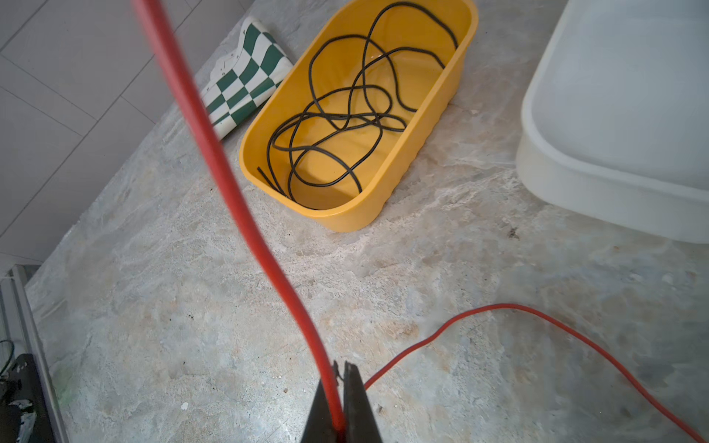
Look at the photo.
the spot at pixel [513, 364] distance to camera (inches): 7
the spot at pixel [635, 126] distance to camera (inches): 8
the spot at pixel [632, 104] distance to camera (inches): 8
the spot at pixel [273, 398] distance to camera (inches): 9
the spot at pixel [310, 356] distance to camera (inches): 9
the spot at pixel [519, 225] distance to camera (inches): 8
